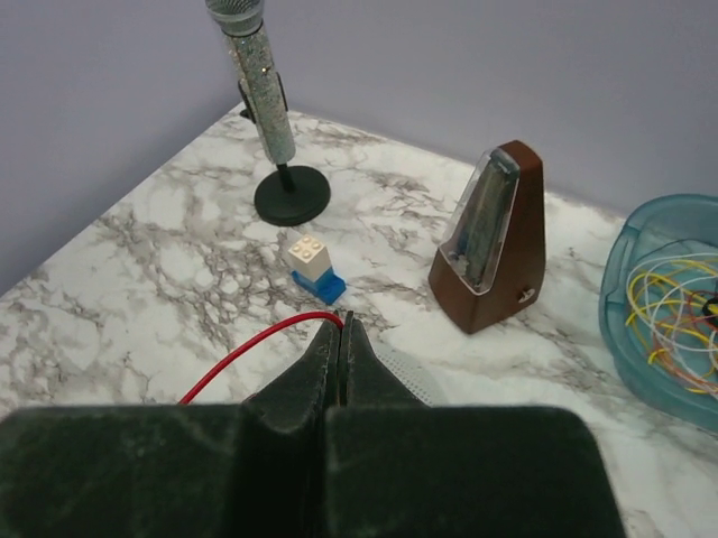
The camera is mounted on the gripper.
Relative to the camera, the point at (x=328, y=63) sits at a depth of 69 cm.
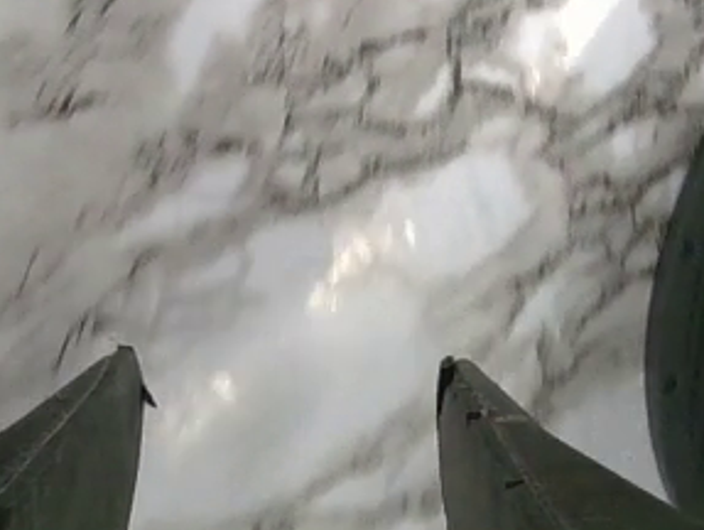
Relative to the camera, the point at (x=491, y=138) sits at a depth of 19 cm.
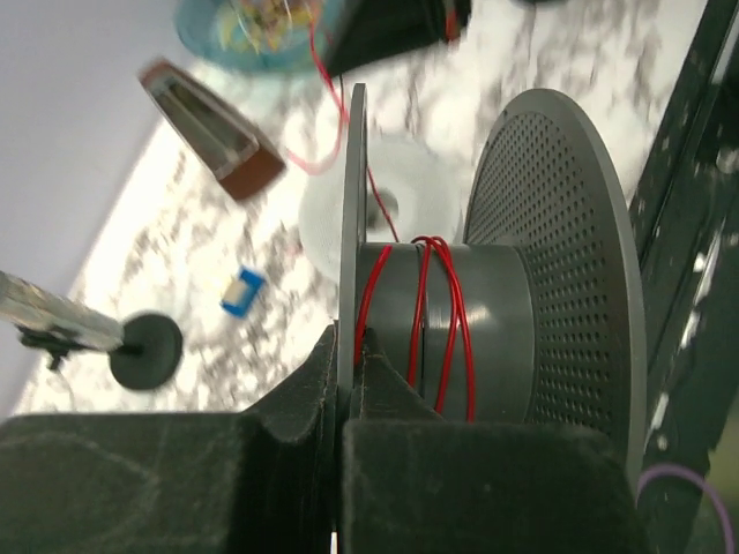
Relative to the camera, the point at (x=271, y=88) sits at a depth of 70 cm.
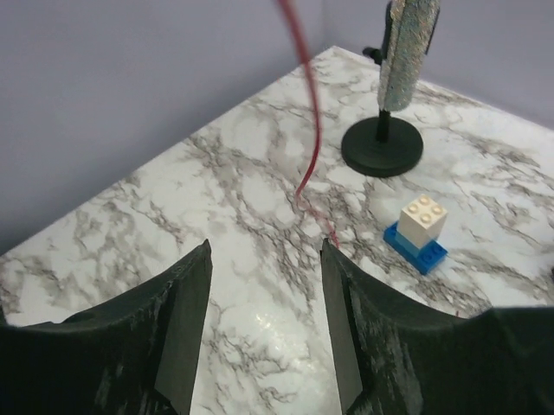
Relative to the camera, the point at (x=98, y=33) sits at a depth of 45 cm.
